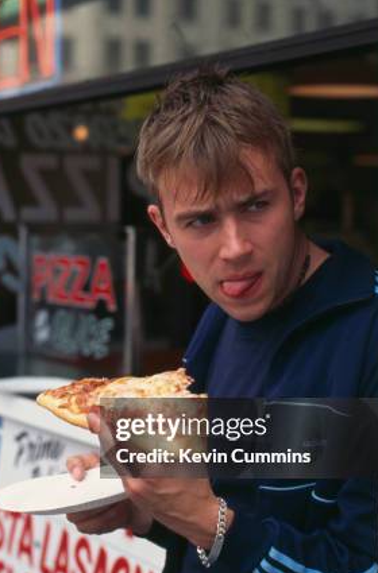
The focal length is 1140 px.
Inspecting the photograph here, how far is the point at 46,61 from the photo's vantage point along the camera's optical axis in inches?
173

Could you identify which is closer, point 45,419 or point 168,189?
point 168,189

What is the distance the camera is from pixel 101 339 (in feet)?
14.1

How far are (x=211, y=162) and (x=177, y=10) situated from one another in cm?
225

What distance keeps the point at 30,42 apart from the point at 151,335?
1.26 metres

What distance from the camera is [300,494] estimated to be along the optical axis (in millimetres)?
1767

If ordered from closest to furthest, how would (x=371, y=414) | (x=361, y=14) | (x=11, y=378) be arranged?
(x=371, y=414)
(x=361, y=14)
(x=11, y=378)

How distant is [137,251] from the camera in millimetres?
4194

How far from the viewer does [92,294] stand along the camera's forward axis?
4333mm

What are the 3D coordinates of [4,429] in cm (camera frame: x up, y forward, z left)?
(-50, 398, 64)

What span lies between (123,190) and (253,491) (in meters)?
5.20

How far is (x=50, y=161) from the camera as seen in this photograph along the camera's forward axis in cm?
718

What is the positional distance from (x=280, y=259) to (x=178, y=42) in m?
2.19

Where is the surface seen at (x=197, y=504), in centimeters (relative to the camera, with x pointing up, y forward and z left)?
(-32, 167, -1)

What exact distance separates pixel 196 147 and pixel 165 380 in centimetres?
39

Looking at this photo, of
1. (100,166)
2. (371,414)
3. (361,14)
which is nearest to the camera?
(371,414)

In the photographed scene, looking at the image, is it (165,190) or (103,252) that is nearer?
(165,190)

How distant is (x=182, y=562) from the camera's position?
83.3 inches

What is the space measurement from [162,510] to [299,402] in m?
0.27

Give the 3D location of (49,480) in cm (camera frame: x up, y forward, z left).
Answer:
(-33, 196, 24)

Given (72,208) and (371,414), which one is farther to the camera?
(72,208)

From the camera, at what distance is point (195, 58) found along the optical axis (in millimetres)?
3224

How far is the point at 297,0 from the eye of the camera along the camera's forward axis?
11.3ft
